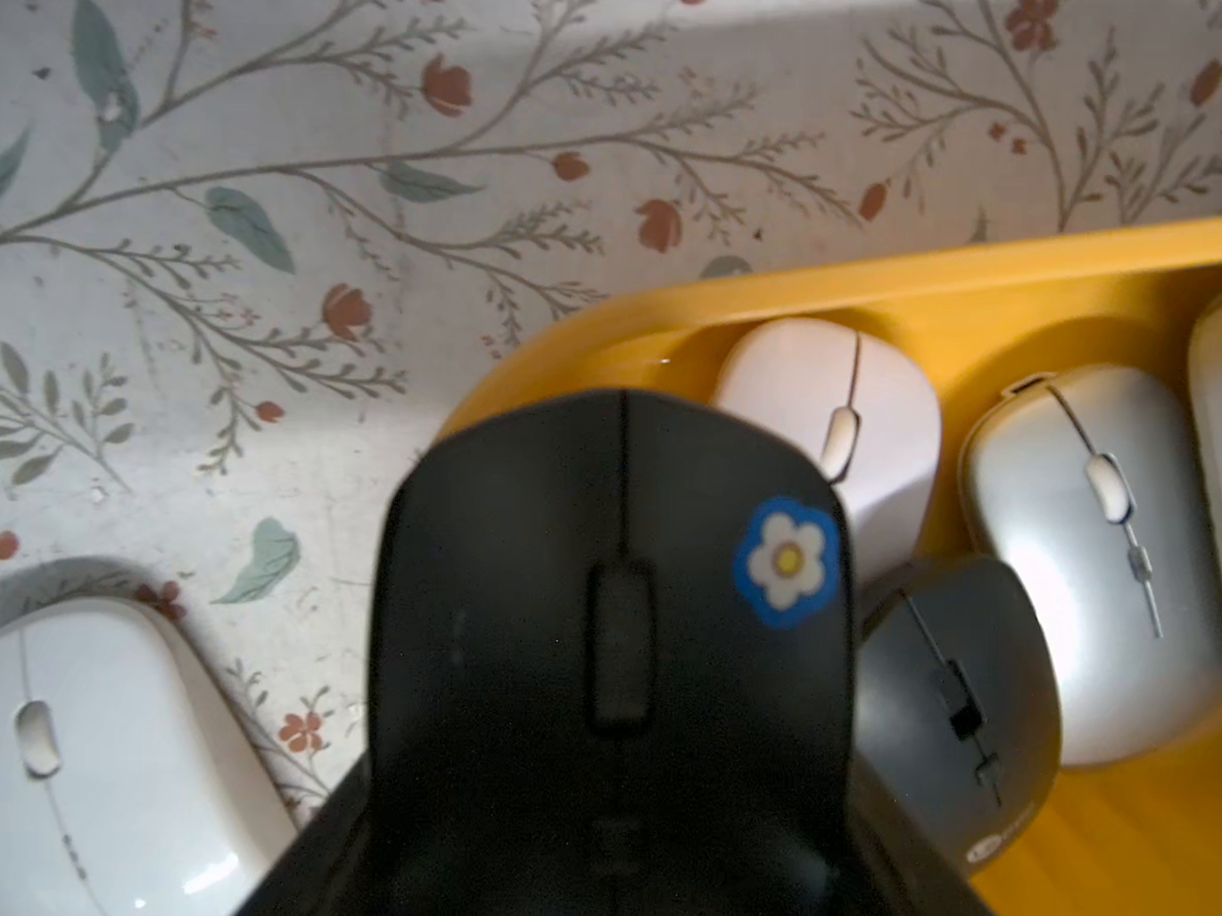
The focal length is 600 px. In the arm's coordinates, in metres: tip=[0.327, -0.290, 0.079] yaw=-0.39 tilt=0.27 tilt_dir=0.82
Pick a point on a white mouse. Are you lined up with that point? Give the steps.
White mouse: at (834, 392)
Spot straight below the gripper: (572, 567)
Offset right in the image ~ 0.049 m
Offset up in the image ~ 0.050 m
Image right, in the arm's axes = (cos(yaw), sin(yaw)) = (cos(-0.39), sin(-0.39)) = (0.925, -0.380)
Image up, in the arm's axes = (-sin(yaw), cos(yaw)) = (0.380, 0.925)
Move = offset right * image right + offset up * image up = 0.049 * (0.925, -0.380) + 0.050 * (0.380, 0.925) = (0.064, 0.028) m
Target = tip + move = (0.327, -0.290) + (0.064, 0.028) = (0.391, -0.262) m
Length of the move = sqrt(0.064**2 + 0.028**2) = 0.070 m
Lined up (within 0.02 m)? 0.070 >= 0.02, so no
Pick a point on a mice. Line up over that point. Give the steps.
Mice: at (120, 820)
Spot straight below the gripper: (572, 567)
Offset right in the image ~ -0.105 m
Offset up in the image ~ -0.043 m
Image right, in the arm's axes = (cos(yaw), sin(yaw)) = (cos(-0.39), sin(-0.39)) = (0.925, -0.380)
Image up, in the arm's axes = (-sin(yaw), cos(yaw)) = (0.380, 0.925)
Move = offset right * image right + offset up * image up = -0.105 * (0.925, -0.380) + (-0.043) * (0.380, 0.925) = (-0.113, 0.000) m
Target = tip + move = (0.327, -0.290) + (-0.113, 0.000) = (0.214, -0.290) m
Length of the move = sqrt((-0.113)**2 + 0.000**2) = 0.113 m
Lined up before the move (within 0.02 m)? 0.113 >= 0.02, so no
